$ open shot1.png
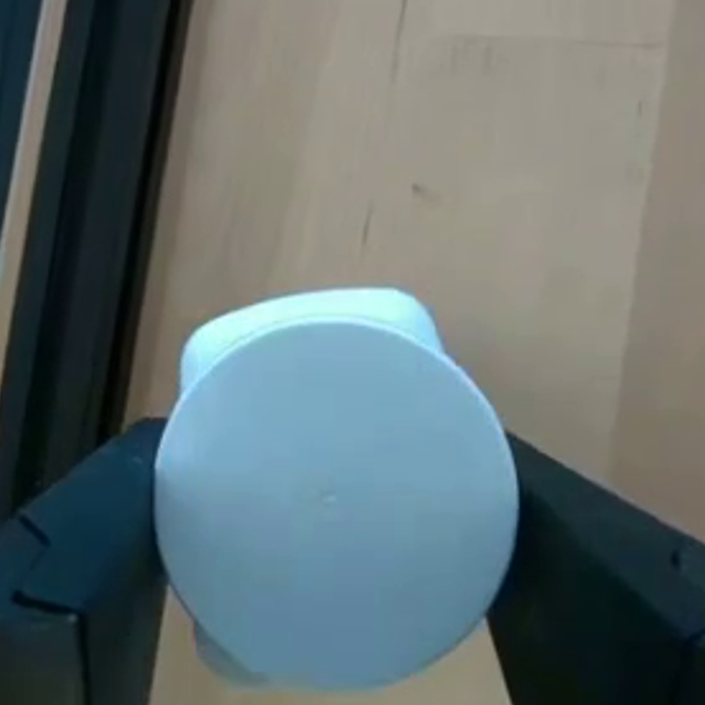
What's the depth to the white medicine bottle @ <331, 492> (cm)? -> 9.5 cm.
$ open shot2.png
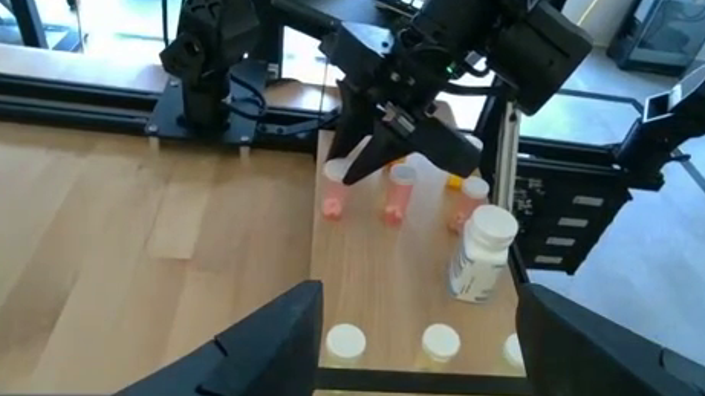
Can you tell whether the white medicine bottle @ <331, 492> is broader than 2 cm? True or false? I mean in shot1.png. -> True.
